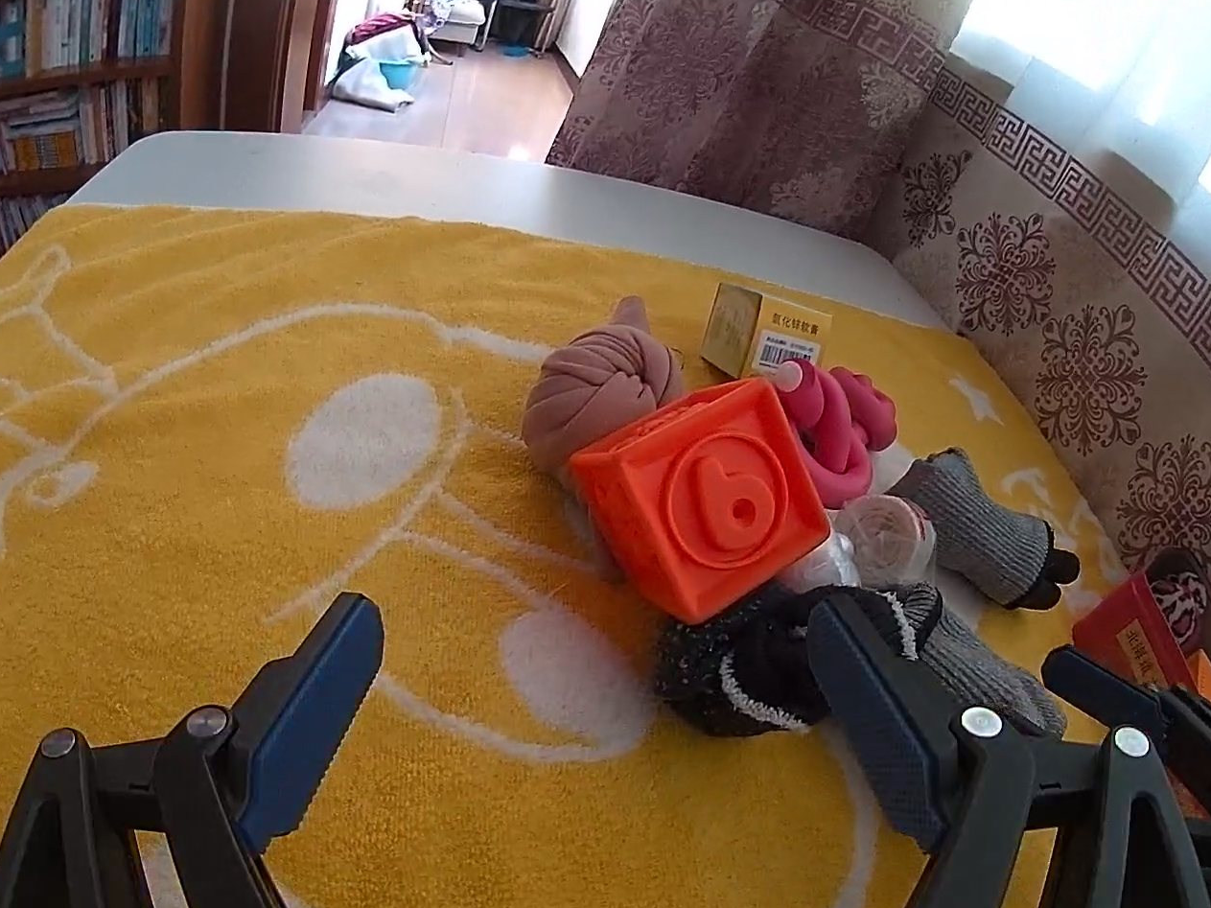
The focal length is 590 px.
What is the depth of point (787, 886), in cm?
13.6
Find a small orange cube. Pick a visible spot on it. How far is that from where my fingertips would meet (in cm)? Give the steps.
Where the fingertips would meet: pixel (592, 591), depth ≈ 13.1 cm
Small orange cube: pixel (705, 499), depth ≈ 15.5 cm
Ahead = object depth - fingertip depth = 15.5 - 13.1 = 2.4 cm
Right of the fingertips ≈ 3.0 cm
Down from the fingertips ≈ -1.8 cm
Straight-line distance = √(ahead² + right² + down²) = √(2.4² + 3.0² + (-1.8)²) = 4.2 cm
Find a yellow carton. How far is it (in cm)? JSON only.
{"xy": [753, 335], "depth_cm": 27.2}
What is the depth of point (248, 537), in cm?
16.9
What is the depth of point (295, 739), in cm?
7.3
